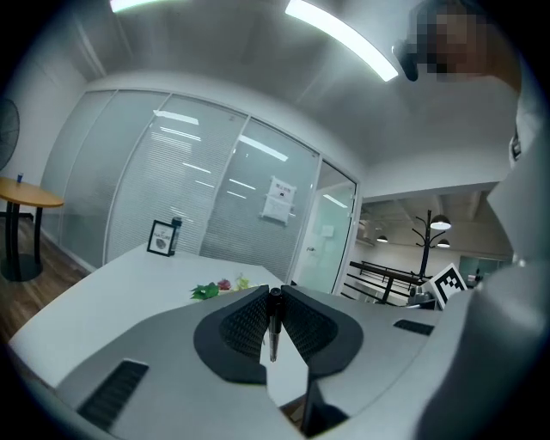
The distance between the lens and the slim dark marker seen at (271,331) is 0.106 m.
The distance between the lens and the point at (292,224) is 1.574 m.
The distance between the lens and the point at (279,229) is 1.511 m.
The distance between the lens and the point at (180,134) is 1.084 m.
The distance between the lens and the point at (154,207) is 1.005 m.
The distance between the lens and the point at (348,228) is 2.023 m.
